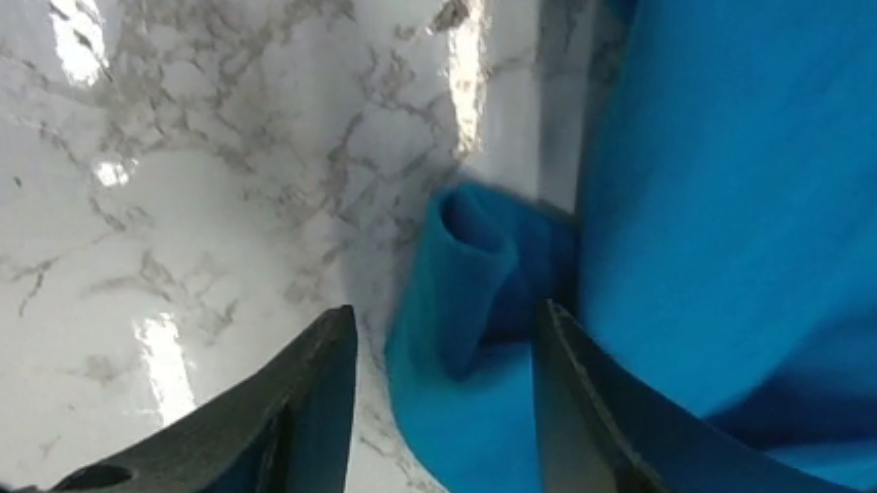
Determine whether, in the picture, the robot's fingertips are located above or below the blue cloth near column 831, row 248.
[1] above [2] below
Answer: 2
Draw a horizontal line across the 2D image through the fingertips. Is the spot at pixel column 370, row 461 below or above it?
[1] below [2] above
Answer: 1
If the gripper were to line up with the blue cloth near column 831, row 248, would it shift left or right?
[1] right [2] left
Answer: 1
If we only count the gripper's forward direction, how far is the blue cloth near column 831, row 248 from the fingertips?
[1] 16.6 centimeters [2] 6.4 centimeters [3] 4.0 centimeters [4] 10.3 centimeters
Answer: 3
